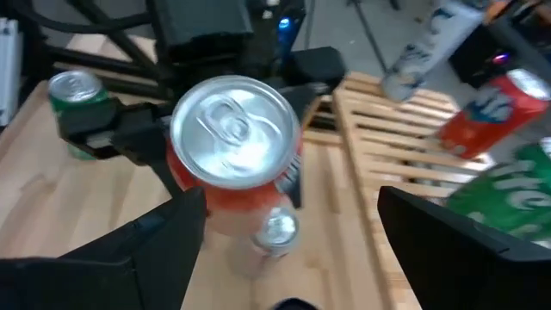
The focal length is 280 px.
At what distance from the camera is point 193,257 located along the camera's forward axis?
0.091 meters

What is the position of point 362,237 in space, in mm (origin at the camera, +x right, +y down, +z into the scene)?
(153, 145, 478)

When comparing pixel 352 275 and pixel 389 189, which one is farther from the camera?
pixel 352 275

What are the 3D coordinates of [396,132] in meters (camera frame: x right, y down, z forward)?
(0.178, -0.030, 0.406)

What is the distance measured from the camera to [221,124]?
0.123 m

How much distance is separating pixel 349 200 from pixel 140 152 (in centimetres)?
42.3

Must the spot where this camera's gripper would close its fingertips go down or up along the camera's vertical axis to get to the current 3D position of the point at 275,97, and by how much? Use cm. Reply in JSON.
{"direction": "up", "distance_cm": 4.4}

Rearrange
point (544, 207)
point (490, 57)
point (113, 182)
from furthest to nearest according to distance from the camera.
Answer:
point (490, 57)
point (113, 182)
point (544, 207)

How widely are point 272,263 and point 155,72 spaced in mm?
367

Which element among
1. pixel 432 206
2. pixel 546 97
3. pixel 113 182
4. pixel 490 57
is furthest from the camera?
pixel 490 57

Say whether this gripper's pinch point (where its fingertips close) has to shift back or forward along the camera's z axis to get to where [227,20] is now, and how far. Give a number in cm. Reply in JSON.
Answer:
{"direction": "forward", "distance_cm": 3.3}

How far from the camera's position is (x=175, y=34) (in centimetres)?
14.0

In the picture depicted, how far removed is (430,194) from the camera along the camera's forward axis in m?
0.346

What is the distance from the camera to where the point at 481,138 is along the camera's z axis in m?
0.366

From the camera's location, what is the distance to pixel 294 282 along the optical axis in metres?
0.399

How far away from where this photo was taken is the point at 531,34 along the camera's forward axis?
291.2cm

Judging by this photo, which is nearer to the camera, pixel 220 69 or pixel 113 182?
pixel 220 69

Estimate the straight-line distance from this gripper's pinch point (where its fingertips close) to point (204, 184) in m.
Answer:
0.044

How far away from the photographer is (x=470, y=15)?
0.341 metres

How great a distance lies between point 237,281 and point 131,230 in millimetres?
344

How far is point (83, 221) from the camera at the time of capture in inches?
14.38

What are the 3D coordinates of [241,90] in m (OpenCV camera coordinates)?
(-0.015, -0.028, 0.129)

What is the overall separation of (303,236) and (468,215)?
0.230 m

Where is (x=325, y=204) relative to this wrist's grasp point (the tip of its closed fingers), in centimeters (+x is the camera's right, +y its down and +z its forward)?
(8.2, 7.4, 39.0)

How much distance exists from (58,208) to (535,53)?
370.2 cm

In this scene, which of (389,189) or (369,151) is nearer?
(389,189)

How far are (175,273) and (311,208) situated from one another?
1.379 ft
